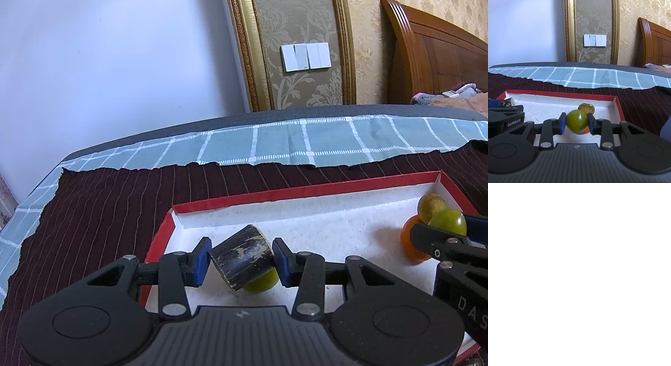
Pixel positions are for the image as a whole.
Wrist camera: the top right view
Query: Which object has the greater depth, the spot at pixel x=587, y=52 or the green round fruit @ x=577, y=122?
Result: The spot at pixel x=587, y=52.
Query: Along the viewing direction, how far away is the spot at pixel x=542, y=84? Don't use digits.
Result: Thirty-five centimetres.
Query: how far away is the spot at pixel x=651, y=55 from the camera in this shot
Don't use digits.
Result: Seventy-two centimetres.
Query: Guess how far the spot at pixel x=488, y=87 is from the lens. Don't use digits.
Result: Thirty-four centimetres.
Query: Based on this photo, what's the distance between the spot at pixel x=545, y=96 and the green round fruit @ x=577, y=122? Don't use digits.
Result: Sixteen centimetres.
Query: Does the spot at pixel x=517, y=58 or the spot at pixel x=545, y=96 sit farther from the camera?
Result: The spot at pixel x=517, y=58.
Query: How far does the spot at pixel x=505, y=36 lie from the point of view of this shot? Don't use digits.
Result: Sixty-five centimetres.
